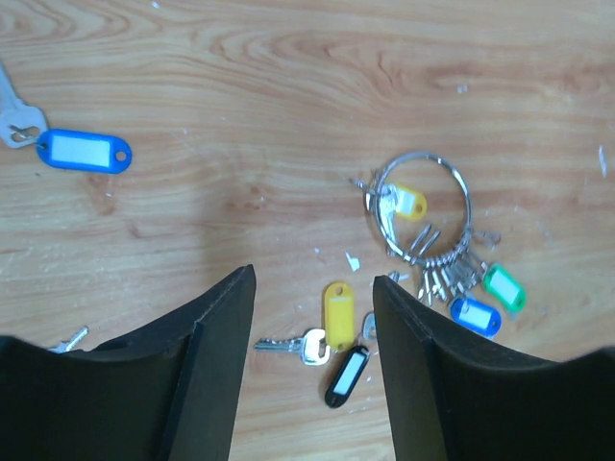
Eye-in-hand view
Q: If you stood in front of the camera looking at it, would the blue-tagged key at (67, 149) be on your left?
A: No
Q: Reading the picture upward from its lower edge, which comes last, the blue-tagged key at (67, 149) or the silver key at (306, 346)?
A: The blue-tagged key
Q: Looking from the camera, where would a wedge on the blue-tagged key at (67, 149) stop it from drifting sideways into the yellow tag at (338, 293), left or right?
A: Right
